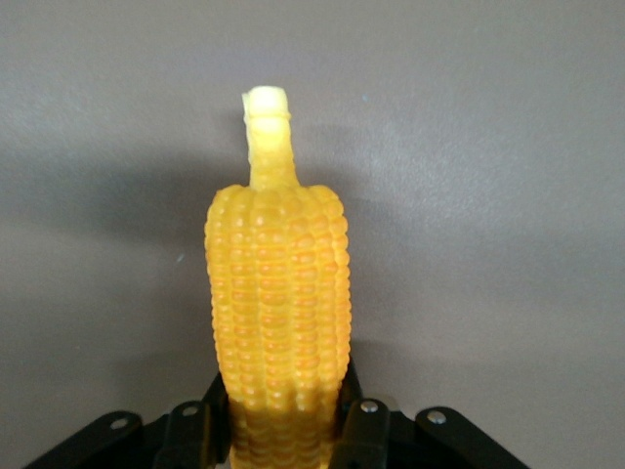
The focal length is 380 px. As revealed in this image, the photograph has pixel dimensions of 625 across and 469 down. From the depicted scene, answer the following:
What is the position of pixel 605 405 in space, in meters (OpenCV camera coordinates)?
(0.131, 0.076, 0.168)

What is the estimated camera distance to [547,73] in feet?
0.488

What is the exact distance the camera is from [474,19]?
145 millimetres

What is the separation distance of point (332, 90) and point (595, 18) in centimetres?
10.6

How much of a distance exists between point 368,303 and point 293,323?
0.053 m

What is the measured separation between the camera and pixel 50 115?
147 millimetres

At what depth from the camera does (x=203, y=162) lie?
15.1 cm

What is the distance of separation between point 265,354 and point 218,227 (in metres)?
0.042

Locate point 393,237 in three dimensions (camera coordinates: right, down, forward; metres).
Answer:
(0.032, 0.001, 0.156)

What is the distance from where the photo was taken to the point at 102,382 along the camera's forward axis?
16.2cm

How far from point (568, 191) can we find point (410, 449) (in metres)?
0.122

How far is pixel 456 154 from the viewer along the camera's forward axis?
0.152 meters

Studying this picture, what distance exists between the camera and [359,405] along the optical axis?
0.116 m

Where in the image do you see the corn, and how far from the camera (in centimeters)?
(278, 293), 11.2 centimeters

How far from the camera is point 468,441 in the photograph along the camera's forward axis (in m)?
0.097
